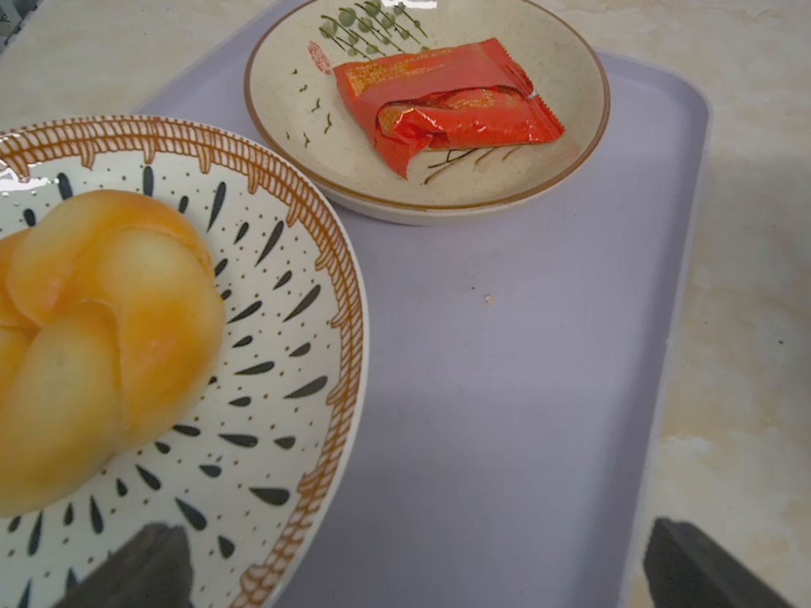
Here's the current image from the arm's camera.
the knotted bun at (55, 354) left/right of gripper = left
tool tip to the red snack packet at (443, 111) along axis (cm) = 18.1
the red snack packet at (443, 111) up/down from approach axis (gripper frame) (cm) = up: 3.9
the knotted bun at (55, 354) ahead of fingertips along the gripper's pointing direction (cm) = 5.3
the red snack packet at (443, 111) sideways correction (cm) = right: 2.1
